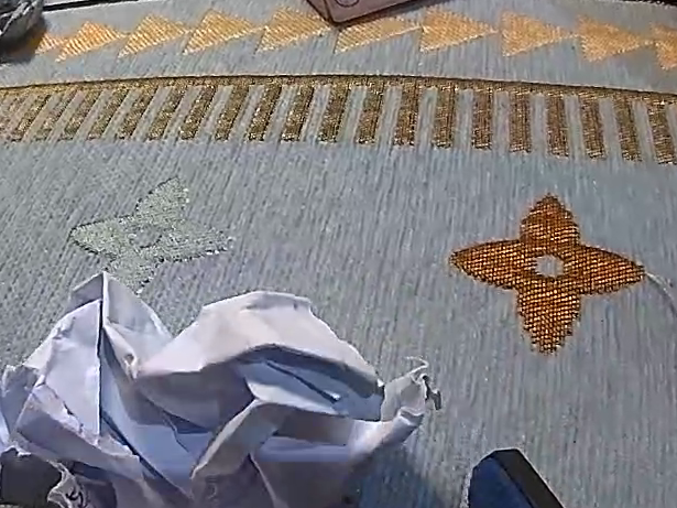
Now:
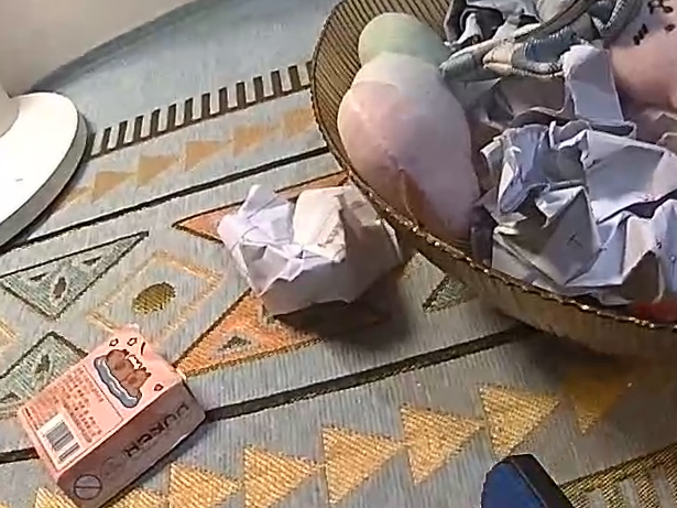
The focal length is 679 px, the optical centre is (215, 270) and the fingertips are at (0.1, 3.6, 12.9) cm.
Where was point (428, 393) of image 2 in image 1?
[672, 21]
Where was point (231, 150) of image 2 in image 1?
out of view
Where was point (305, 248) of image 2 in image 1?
out of view
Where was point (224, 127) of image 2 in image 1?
out of view
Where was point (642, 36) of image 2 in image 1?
out of view
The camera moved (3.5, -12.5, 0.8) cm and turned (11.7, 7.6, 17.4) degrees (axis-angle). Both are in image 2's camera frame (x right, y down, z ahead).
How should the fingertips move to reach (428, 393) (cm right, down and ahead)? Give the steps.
Same point in image 1: (672, 21)
Lens distortion: too large to triangulate
Depth: about 21.0 cm
Right of the camera: about 6.9 cm
Down from the camera: about 4.0 cm
From the fingertips = (right, down, depth) - fingertips = (6.9, 4.0, 21.0) - (0.1, 3.6, 12.9) = (6.8, 0.4, 8.1) cm
Between the fingers? no
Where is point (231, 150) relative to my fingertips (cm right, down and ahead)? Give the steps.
Same point in image 1: out of view, so can't triangulate
Depth: about 34.1 cm
Right of the camera = (x - centre x) * depth / focal length = (231 - 215) * 34.1 / 679 = 0.8 cm
Down from the camera = (y - centre y) * depth / focal length = (150 - 270) * 34.1 / 679 = -6.0 cm
From the fingertips = (right, down, depth) - fingertips = (0.8, -6.0, 34.1) - (0.1, 3.6, 12.9) = (0.7, -9.6, 21.2) cm
Between the fingers? no
